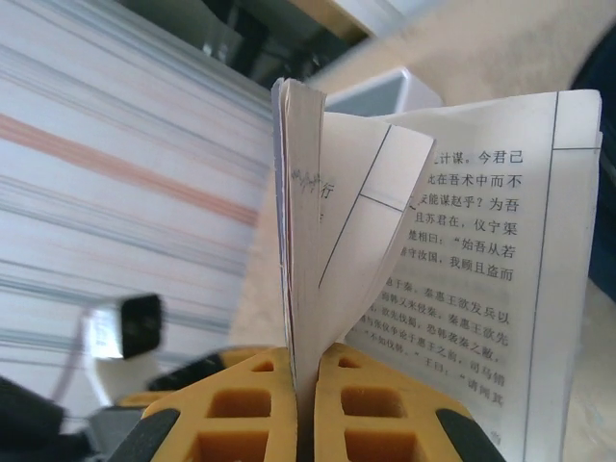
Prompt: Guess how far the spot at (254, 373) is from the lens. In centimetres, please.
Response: The distance from the camera to the spot at (254, 373) is 7.6 centimetres.

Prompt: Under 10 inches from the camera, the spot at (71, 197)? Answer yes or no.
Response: No

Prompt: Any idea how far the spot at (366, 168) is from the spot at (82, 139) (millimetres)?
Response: A straight line from the spot at (366, 168) to the spot at (82, 139) would be 649 millimetres long.

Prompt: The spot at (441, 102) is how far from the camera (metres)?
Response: The spot at (441, 102) has a depth from the camera of 0.419 metres.

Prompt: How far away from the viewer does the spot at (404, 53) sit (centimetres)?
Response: In camera coordinates, the spot at (404, 53) has a depth of 51.1 centimetres.

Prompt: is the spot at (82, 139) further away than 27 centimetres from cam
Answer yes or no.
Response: Yes

